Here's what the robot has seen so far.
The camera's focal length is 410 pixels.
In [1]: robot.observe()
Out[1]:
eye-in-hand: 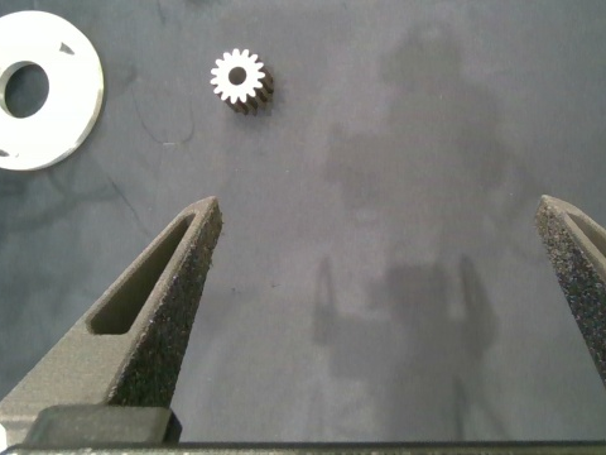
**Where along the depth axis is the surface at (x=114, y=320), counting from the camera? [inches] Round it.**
Roughly 3 in.

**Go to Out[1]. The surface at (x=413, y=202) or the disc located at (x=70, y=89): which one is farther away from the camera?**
The disc located at (x=70, y=89).

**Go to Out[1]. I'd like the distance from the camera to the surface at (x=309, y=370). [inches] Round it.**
Roughly 12 in.

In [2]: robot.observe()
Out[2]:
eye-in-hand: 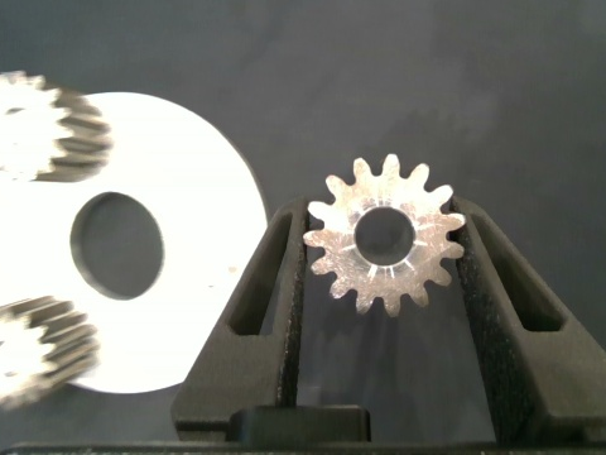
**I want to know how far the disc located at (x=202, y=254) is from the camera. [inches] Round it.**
Roughly 7 in.

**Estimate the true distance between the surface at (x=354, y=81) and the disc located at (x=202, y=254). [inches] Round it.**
Roughly 4 in.

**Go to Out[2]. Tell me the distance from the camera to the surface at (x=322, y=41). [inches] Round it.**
Roughly 7 in.

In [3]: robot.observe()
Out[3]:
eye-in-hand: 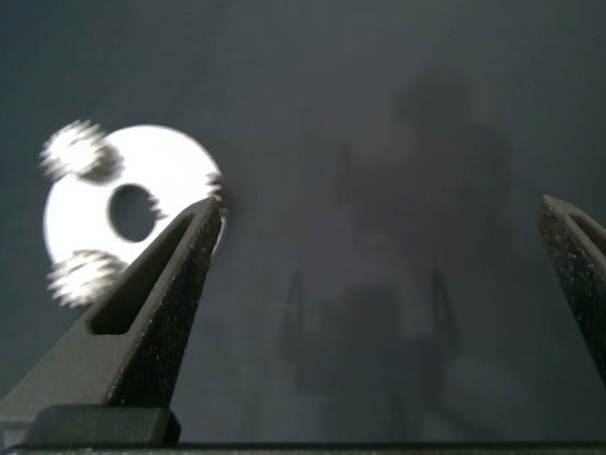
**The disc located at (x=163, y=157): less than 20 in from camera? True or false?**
True.

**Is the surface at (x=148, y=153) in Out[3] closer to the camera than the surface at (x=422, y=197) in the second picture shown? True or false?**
False.

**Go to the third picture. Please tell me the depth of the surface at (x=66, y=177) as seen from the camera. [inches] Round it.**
Roughly 14 in.

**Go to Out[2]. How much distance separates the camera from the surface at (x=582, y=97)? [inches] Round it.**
Roughly 6 in.

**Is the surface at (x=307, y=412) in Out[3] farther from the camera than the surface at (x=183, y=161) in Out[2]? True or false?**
True.

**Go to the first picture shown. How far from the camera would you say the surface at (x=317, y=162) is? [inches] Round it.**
Roughly 13 in.

